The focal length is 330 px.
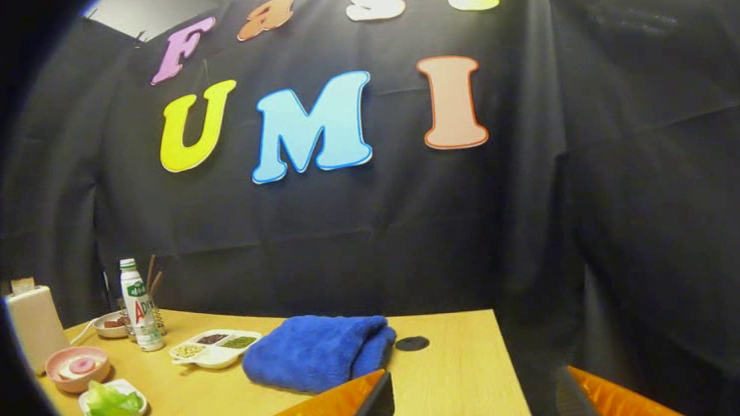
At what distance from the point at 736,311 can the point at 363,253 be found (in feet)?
2.11

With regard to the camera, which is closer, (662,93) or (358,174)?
(662,93)

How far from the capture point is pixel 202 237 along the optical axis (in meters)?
0.78

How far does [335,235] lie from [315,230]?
0.05 metres

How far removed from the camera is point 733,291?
18.3 cm

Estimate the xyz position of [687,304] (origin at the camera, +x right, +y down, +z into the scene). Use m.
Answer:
(0.387, 0.133, 0.248)

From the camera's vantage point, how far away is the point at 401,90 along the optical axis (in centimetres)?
68.4

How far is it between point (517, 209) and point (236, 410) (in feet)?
2.00

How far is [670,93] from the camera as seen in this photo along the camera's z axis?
307mm

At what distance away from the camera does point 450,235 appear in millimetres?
630

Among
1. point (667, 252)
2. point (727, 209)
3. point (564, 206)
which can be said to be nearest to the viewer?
point (727, 209)

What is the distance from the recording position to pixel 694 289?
0.24 m

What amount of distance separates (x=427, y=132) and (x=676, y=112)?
46.9cm

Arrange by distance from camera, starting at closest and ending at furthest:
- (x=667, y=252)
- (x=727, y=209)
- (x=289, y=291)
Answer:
(x=727, y=209) → (x=667, y=252) → (x=289, y=291)

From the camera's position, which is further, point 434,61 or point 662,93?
point 434,61

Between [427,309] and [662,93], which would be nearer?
[662,93]

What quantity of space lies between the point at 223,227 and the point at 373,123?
17.62 inches

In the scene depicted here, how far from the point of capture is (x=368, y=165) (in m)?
0.68

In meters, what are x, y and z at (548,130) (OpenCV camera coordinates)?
(0.343, -0.192, 0.576)

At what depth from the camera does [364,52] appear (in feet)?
2.37

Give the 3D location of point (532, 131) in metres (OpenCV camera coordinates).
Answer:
(0.314, -0.188, 0.591)

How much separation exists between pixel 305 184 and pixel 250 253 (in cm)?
22.3

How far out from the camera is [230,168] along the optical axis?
2.521 feet
